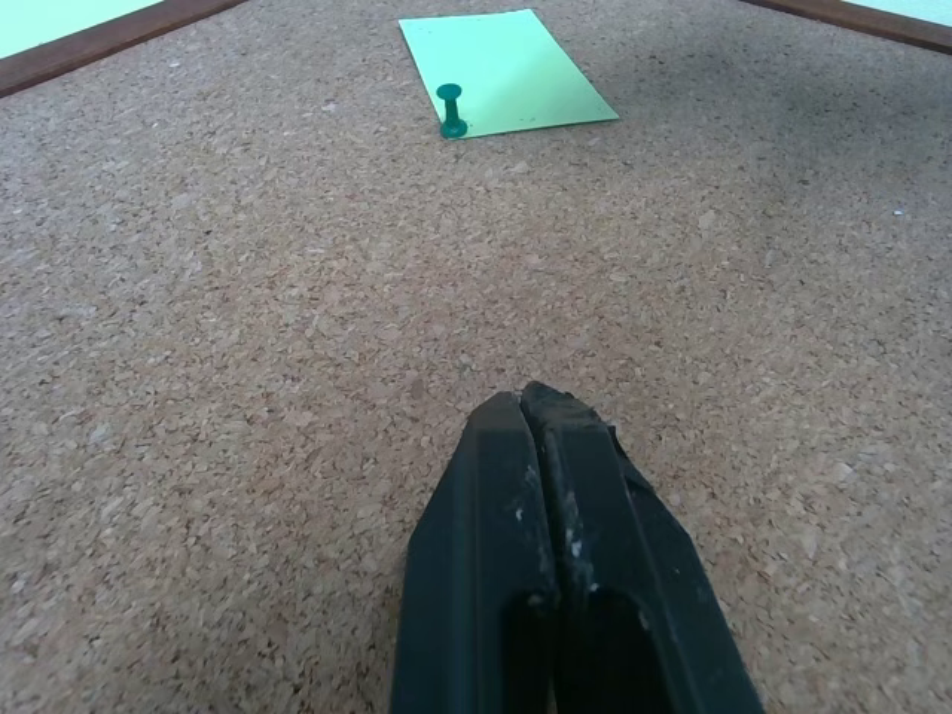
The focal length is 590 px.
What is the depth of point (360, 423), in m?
0.105
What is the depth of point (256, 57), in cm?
19.0
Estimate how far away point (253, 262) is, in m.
0.130
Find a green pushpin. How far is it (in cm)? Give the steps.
Location: (449, 112)
Edges: (448, 83), (454, 136)
Apparent size = √((454 − 448)² + (136 − 83)²) = 53 px
Physical size ≈ 1.4 cm
Depth = focal length × physical size / apparent size = 590 × 1.4 / 53 = 15.6 cm
